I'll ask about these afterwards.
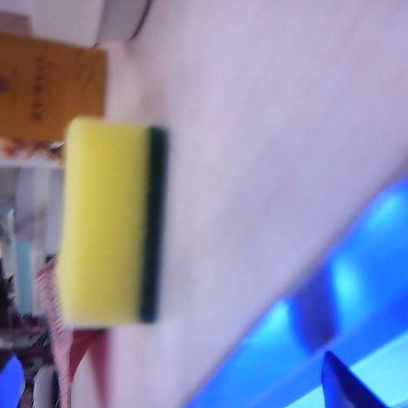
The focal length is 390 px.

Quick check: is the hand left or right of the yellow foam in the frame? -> right
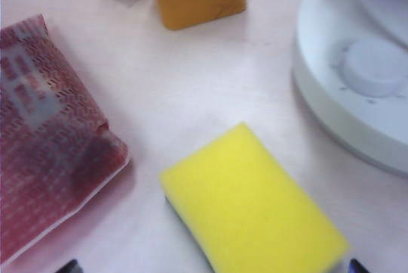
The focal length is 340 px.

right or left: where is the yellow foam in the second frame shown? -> right
